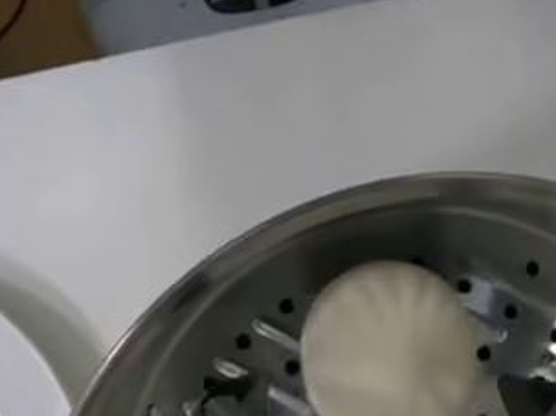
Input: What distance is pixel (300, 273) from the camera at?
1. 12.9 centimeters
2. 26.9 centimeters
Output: 2
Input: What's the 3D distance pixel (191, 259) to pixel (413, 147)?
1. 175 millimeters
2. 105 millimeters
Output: 1
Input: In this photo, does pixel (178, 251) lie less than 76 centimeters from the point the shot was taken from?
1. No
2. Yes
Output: 2
